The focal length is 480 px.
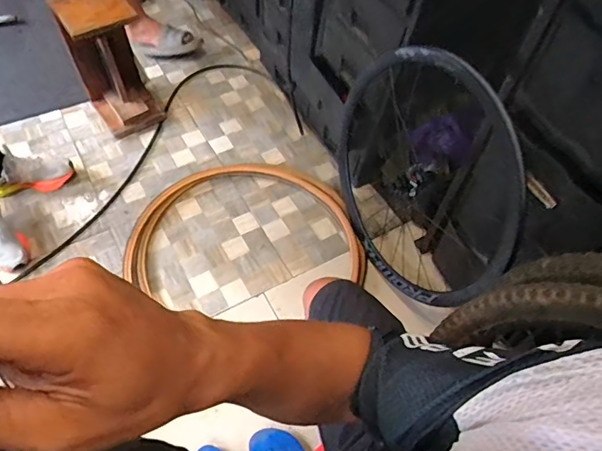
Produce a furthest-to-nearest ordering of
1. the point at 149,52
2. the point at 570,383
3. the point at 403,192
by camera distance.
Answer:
the point at 149,52
the point at 403,192
the point at 570,383

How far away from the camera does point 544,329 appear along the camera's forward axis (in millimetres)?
804

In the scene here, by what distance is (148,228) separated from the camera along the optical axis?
1.407 meters

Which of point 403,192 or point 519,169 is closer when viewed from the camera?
point 519,169

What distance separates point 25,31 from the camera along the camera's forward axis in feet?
6.008

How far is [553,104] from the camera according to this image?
38.51 inches

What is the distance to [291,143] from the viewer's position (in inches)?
64.76

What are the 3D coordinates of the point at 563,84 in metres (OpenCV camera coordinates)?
(0.508, -0.274, 0.925)

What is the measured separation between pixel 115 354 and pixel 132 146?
58.51 inches

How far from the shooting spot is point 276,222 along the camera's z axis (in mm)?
1445

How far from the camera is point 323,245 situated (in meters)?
1.416

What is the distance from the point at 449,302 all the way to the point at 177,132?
1042 millimetres

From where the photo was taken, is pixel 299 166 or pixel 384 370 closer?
pixel 384 370

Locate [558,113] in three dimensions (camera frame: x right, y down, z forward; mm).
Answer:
(527, -230, 978)

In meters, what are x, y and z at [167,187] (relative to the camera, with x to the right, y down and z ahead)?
(-0.424, -0.122, 1.517)

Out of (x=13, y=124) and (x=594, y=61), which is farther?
(x=13, y=124)

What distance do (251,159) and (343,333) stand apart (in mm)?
1245

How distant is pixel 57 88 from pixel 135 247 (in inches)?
37.02

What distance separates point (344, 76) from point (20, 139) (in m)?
1.065

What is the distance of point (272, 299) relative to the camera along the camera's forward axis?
1316 mm

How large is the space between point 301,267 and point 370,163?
0.362 meters

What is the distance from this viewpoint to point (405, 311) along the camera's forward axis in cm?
133.0

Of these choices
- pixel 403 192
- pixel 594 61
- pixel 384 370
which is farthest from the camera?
pixel 403 192
